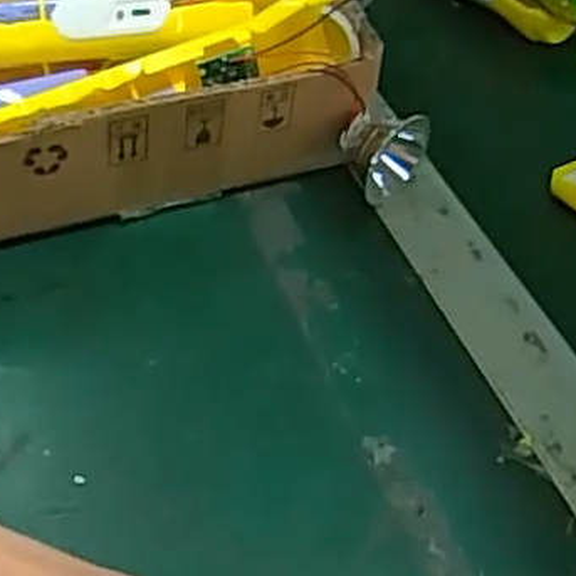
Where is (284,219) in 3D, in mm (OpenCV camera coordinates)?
(-2, -31, 431)

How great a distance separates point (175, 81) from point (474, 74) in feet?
0.892

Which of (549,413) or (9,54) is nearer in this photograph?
(549,413)

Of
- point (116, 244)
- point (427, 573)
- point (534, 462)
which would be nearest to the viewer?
point (427, 573)

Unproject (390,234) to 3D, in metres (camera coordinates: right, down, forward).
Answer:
(0.046, -0.024, 0.433)

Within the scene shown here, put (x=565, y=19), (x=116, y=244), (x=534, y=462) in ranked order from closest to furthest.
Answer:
1. (x=534, y=462)
2. (x=116, y=244)
3. (x=565, y=19)

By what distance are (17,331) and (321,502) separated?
13.7 cm

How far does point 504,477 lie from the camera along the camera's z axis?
0.349 m

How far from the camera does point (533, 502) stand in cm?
34.4

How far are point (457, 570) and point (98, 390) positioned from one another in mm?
142

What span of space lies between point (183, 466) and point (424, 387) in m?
0.097

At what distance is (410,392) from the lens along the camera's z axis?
14.62 inches

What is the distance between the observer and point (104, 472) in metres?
0.337

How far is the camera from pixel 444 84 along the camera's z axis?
623mm

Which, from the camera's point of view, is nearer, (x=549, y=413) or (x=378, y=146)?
(x=549, y=413)

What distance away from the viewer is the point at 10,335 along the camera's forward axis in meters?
0.377

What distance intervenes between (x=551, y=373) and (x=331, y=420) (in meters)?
0.091

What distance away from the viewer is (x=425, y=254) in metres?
0.424

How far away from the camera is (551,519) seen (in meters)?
0.339

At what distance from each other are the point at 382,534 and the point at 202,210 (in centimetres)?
17.0

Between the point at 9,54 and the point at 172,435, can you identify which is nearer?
the point at 172,435

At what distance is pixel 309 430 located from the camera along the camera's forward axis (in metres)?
0.357

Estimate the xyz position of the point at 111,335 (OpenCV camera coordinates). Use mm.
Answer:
(-69, 18, 380)
